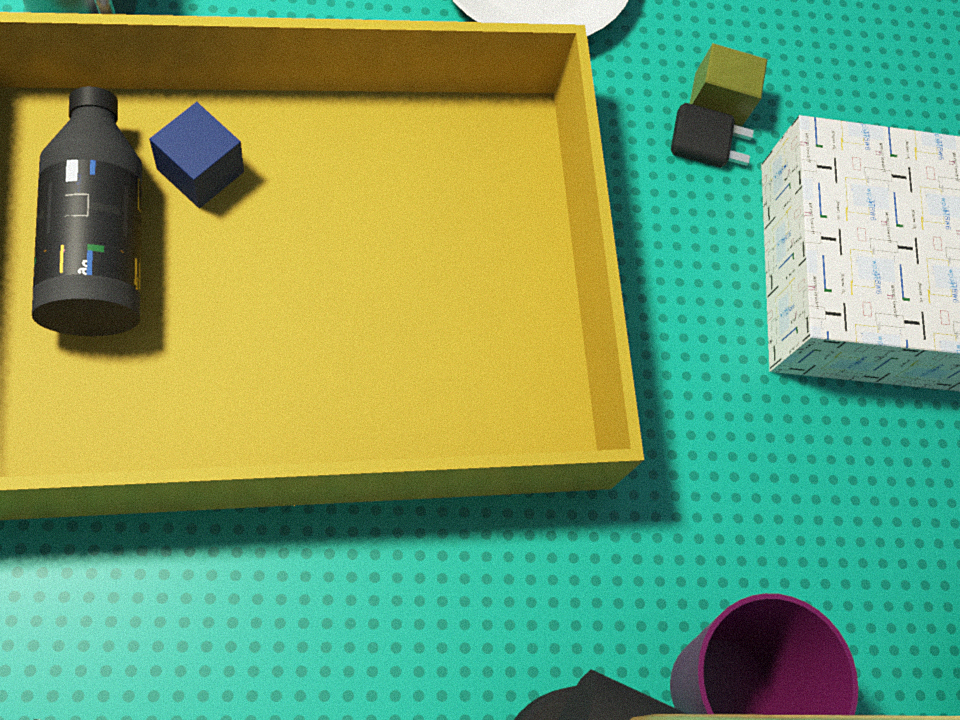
- viewer distance to the plug at (707, 136) (cm): 80.3
- closest to lens, the bottle at (88, 223) or the block at (729, 82): bottle
- distance camera to the point at (750, 681) (cm): 68.7
- straight-line distance the bottle at (88, 223) to the cube at (197, 154) (cm): 8.7
- the cube at (197, 154) camera range (cm): 70.7
- the point at (803, 650) depth value (cm): 64.5
